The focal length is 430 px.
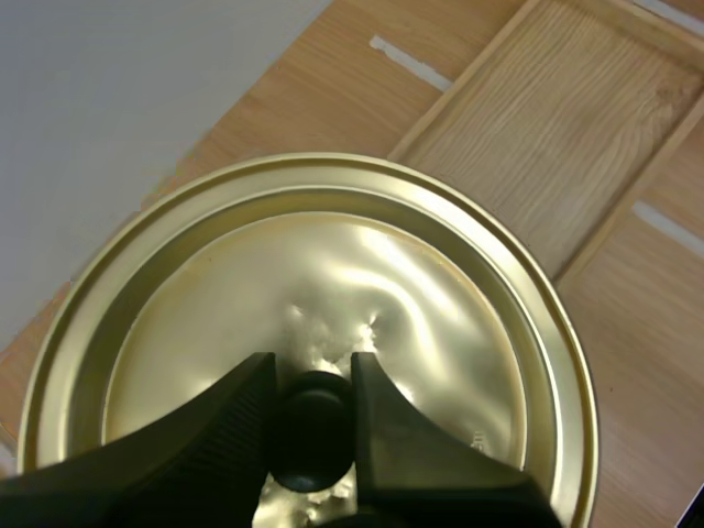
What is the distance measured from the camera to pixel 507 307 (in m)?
0.137

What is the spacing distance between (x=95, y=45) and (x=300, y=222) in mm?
396

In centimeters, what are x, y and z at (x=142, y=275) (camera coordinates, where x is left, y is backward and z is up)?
(6.8, -13.3, -0.4)

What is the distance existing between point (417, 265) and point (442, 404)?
4.5 cm

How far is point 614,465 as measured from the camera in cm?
28.0

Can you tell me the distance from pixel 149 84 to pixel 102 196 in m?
0.111

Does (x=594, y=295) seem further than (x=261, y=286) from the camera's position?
Yes

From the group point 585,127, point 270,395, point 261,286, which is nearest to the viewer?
point 270,395

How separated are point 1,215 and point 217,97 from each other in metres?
0.212

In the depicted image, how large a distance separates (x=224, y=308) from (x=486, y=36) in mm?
342

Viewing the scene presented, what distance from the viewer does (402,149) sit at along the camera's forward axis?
32.1 centimetres

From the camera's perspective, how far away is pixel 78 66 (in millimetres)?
397

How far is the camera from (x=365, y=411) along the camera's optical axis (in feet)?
0.271

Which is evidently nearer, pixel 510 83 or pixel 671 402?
pixel 671 402

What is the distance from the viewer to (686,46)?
323 millimetres

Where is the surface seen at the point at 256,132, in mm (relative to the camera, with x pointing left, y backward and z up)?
(87, -362, 111)

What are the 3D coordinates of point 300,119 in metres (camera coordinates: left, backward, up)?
(0.050, -0.361, 0.121)

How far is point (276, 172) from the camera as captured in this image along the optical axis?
13.7cm

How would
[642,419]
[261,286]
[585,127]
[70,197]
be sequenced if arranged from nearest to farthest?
[261,286] < [642,419] < [585,127] < [70,197]

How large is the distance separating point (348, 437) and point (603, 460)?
0.836 ft

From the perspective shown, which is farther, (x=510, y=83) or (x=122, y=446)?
(x=510, y=83)

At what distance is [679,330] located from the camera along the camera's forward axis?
0.970 ft

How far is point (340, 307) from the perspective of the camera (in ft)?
0.463
